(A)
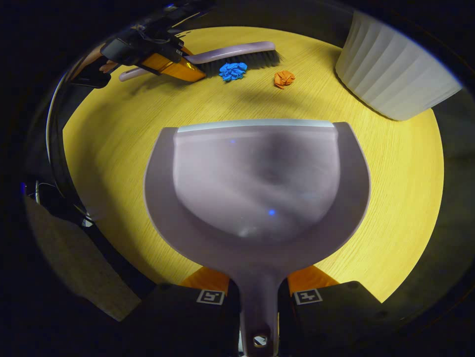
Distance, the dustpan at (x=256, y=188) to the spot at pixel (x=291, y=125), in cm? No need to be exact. Around 9 centimeters, point to point.
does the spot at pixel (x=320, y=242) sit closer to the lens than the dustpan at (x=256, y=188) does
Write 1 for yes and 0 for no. 1
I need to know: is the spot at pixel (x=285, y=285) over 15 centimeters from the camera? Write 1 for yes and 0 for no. 0
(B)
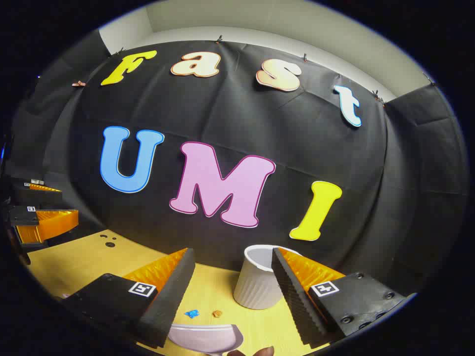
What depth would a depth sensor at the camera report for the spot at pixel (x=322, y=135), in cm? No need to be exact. It's 55 centimeters away.
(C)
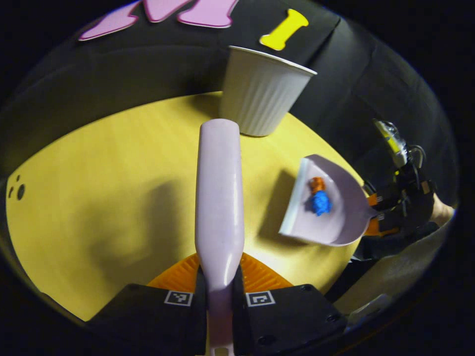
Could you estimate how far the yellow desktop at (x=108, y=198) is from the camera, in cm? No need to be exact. Maybe 20 centimeters.
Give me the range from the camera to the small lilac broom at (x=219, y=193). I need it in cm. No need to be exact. Around 11 centimeters.
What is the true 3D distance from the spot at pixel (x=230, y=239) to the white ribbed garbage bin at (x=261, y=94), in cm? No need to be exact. The distance is about 29 centimeters.
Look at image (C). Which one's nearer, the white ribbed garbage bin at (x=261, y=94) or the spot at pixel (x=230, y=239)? The spot at pixel (x=230, y=239) is in front.
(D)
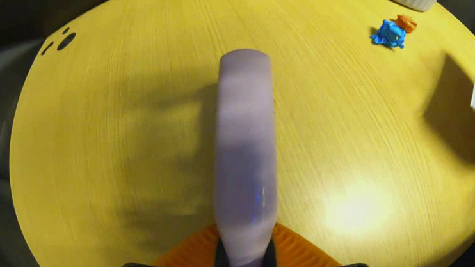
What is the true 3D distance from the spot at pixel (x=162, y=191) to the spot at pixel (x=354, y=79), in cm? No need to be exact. ~26 centimeters
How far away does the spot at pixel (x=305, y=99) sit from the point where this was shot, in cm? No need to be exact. That's 21 centimeters.
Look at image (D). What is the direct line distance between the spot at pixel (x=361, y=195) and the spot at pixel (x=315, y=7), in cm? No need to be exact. Roughly 32 centimeters.
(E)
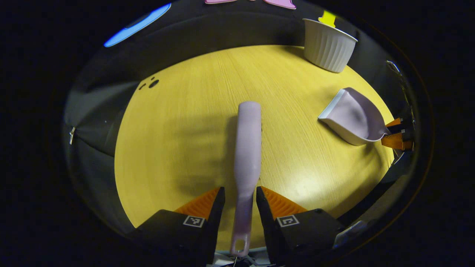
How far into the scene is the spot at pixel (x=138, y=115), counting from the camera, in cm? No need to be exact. The depth is 27 centimeters.
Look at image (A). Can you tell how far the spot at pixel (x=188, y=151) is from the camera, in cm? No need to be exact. The spot at pixel (x=188, y=151) sits about 18 centimeters away.
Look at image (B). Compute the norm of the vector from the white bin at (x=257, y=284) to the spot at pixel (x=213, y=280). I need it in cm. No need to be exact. About 27 centimeters, straight-line.
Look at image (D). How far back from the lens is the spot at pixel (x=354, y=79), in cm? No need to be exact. 22 centimeters, roughly.
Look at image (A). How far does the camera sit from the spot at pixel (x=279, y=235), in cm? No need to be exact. 14 centimeters or so.
